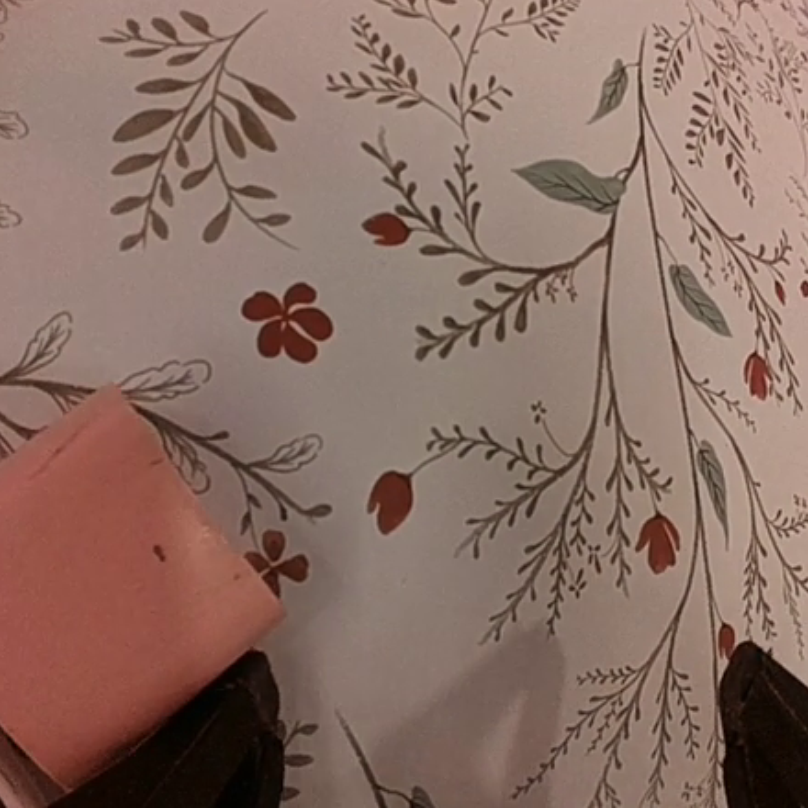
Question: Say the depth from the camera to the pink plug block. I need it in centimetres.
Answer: The depth of the pink plug block is 6 cm.

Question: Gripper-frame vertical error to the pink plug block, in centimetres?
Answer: In tool coordinates, the vertical delta from the gripper's pointing axis to the pink plug block is 3 cm up.

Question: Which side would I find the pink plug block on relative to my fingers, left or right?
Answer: Measured against the claw, the pink plug block lies left.

